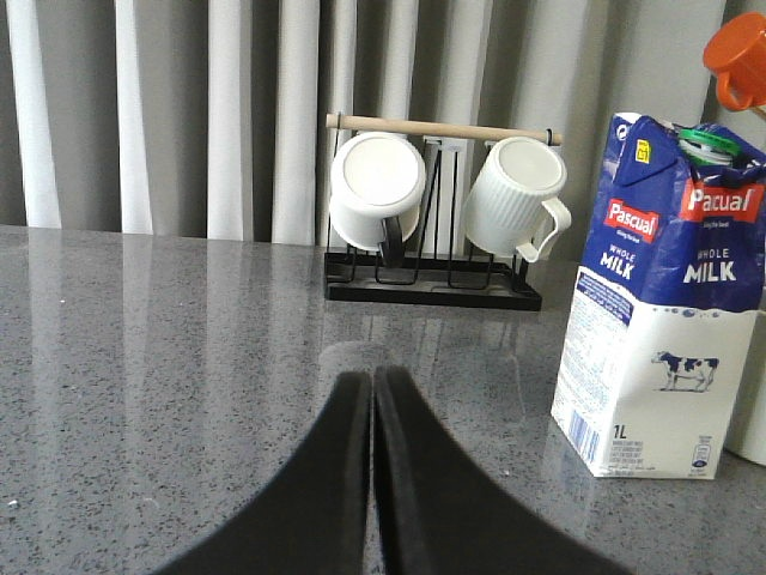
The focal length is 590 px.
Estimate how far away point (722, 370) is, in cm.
31.5
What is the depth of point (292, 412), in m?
0.376
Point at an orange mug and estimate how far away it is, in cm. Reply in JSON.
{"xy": [735, 53], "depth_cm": 58.2}
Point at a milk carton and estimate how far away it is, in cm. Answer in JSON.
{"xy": [668, 284], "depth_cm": 29.6}
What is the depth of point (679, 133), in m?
0.307
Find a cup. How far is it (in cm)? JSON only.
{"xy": [522, 176], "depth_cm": 54.0}
